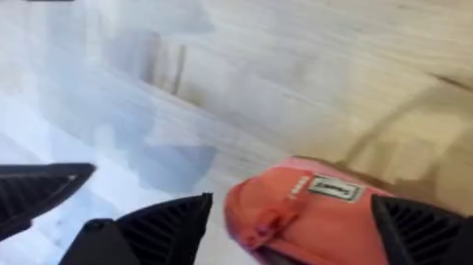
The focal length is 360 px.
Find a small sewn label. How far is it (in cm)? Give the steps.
Pixel: (326, 185)
Endpoints: (312, 182), (360, 194)
Size in the image = sqrt((360 - 312)^2 + (194 - 182)^2) = 49 px
Physical size: about 3.2 cm
Distance = focal length * physical size / size in the image = 360 * 3.2 / 49 = 23.5 cm
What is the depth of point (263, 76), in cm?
28.7
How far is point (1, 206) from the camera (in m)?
0.195
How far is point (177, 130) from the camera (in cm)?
32.9
